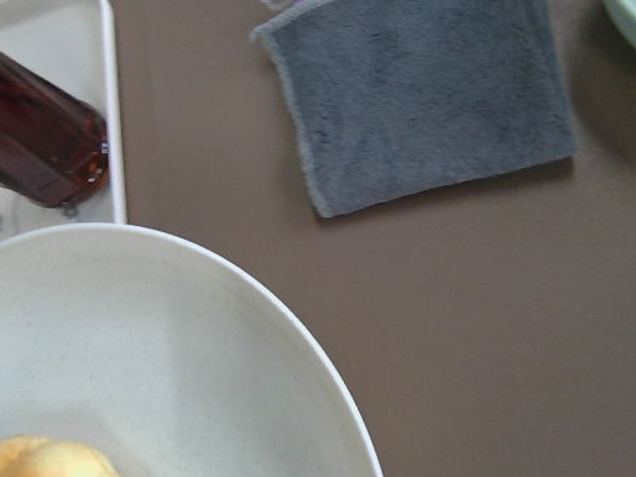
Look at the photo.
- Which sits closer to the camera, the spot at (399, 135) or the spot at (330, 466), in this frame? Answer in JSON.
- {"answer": "spot at (330, 466)"}
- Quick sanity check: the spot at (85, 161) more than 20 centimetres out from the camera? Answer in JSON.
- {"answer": true}
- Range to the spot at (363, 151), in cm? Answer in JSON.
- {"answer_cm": 27.3}
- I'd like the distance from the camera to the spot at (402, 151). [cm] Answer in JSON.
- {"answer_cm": 26.8}
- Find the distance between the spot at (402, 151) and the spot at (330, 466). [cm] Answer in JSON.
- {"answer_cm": 15.1}
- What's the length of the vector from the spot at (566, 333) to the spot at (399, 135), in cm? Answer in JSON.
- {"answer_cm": 11.6}
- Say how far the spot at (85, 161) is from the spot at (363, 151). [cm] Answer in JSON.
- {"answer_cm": 14.6}
